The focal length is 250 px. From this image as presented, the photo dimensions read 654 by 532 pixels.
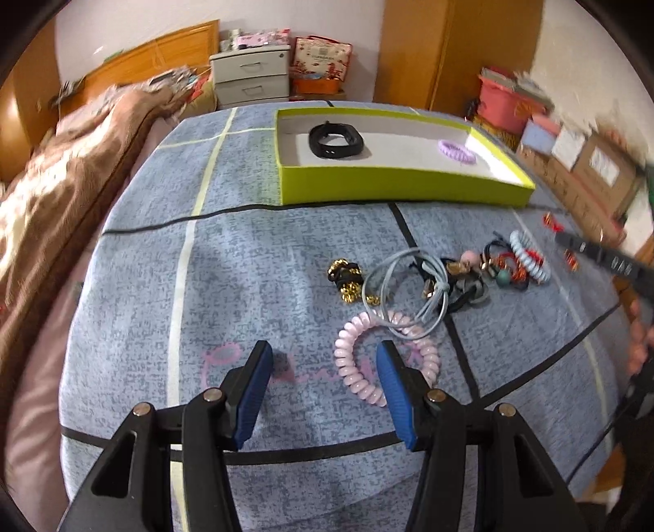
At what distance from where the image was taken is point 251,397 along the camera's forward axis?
0.270 feet

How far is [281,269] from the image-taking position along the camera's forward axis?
15.1 cm

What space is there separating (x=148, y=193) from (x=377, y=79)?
1779 mm

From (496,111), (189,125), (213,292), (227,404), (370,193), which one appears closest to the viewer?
(227,404)

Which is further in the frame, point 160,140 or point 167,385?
point 160,140

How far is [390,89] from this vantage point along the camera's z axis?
114.4cm

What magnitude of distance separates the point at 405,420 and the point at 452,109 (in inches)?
50.08

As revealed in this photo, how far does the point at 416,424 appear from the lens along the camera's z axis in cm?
6.6

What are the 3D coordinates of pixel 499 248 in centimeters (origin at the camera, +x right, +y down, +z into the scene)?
(15.0, -2.8, 17.5)

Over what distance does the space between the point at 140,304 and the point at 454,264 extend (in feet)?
0.669

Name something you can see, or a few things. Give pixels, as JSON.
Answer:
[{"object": "pink coil hair tie", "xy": [356, 370]}]

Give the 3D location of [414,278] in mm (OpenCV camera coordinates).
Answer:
(58, -2, 153)

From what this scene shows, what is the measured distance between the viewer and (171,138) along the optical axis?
265 mm

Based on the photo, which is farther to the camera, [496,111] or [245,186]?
[496,111]

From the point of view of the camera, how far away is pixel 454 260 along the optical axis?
0.153m

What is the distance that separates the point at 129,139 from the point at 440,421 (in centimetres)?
75.2

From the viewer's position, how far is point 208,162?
22.1cm

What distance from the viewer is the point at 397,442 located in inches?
3.80
